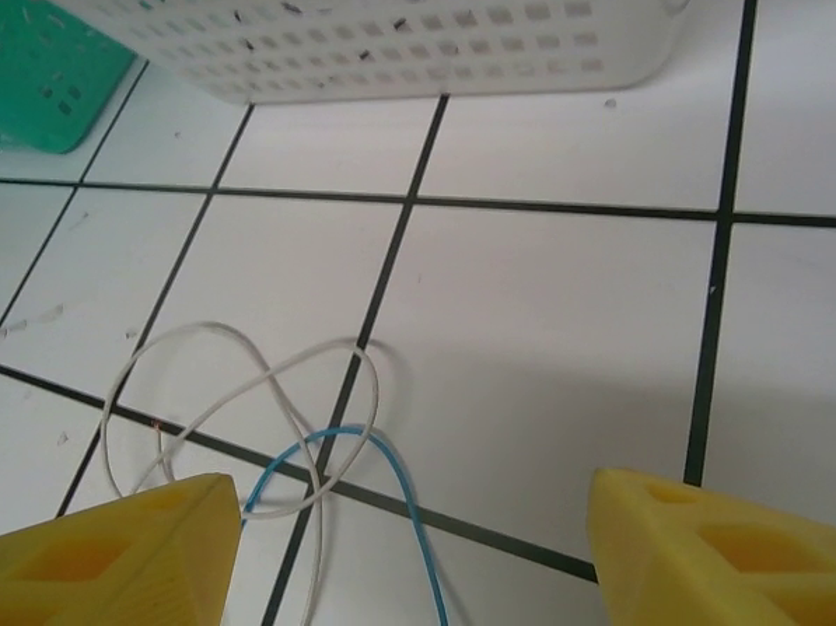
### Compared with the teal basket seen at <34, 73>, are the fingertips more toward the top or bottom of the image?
The fingertips are nearer the bottom of the image than the teal basket seen at <34, 73>.

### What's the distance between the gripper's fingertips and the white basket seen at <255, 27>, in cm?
I'd put it at 16 cm.

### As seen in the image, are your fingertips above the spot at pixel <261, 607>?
Yes.

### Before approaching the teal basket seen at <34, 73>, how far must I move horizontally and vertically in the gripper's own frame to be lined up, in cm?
It's 18 cm left and 5 cm up in the gripper's frame.

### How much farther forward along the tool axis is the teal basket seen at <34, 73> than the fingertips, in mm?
Approximately 222 mm.

